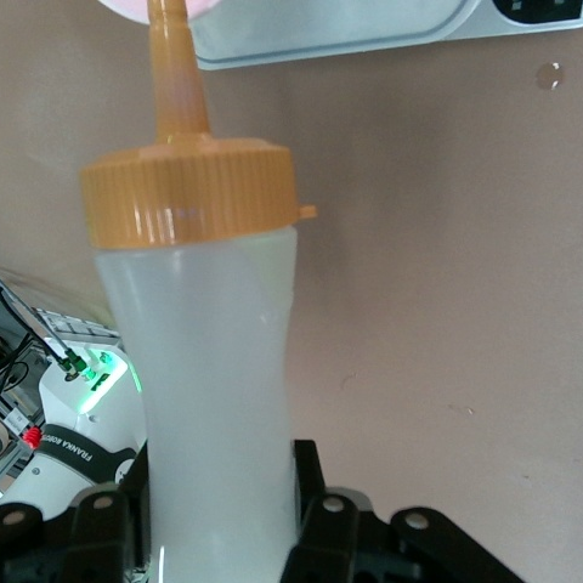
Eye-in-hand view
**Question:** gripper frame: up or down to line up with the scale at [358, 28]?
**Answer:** up

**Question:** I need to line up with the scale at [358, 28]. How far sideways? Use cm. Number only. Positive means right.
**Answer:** 5

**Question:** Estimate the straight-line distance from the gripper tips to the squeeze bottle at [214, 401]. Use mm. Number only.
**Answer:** 79

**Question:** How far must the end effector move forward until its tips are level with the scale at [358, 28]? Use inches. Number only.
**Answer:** 2

